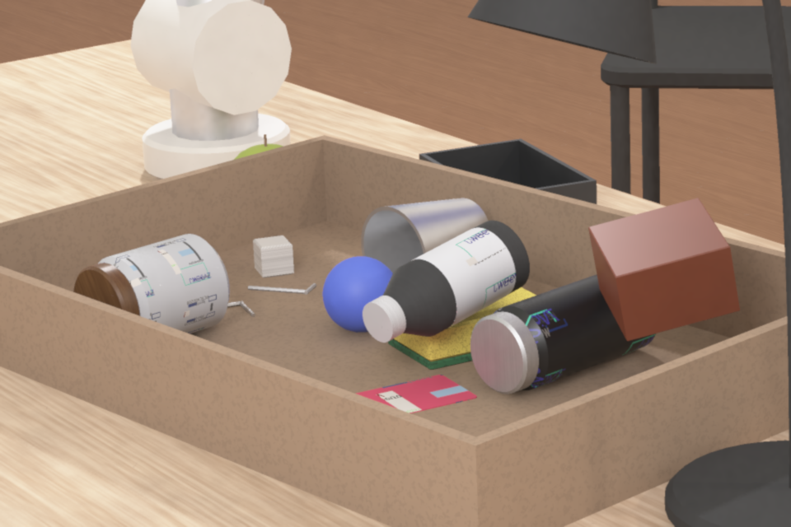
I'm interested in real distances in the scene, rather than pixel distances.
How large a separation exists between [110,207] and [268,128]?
36.0cm

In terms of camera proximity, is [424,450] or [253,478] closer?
[424,450]

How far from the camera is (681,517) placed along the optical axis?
1.53 metres

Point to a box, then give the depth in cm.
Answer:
[664, 268], 170.9 cm

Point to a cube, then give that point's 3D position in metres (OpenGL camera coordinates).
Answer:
[273, 256], at (-0.098, 0.006, -2.033)

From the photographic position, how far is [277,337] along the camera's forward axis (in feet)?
6.24

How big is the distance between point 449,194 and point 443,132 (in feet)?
10.03

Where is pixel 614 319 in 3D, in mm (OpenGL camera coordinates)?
(153, -40, -1787)

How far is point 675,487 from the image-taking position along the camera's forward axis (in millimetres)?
1565

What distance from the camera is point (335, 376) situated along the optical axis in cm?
181.6

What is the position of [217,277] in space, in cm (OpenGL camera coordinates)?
(-13.1, -1.1, -189.0)

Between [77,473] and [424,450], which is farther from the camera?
[77,473]

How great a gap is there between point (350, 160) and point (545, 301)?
410mm

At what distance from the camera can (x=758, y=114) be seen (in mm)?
5130

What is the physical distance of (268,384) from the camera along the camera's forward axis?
1630 mm

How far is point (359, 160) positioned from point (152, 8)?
12.57 inches

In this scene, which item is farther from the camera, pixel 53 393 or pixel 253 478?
pixel 53 393

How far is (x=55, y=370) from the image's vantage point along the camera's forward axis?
1819mm

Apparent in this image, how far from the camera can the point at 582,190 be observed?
6.940 ft
